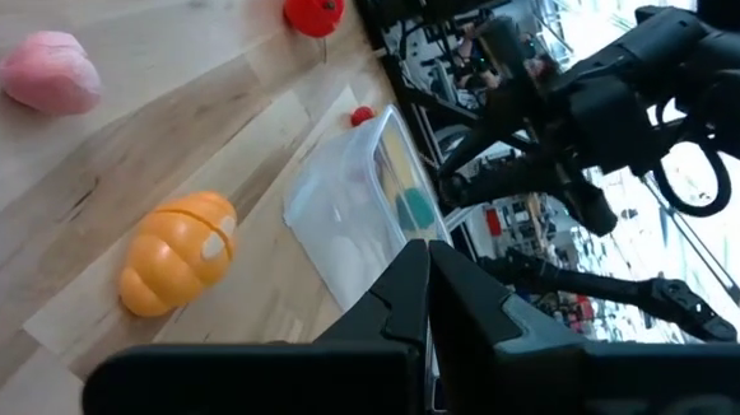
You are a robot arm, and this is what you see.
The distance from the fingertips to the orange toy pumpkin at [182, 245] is 5.1 in.
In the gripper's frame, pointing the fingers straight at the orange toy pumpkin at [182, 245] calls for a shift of 4.2 in to the left and 1.2 in down.
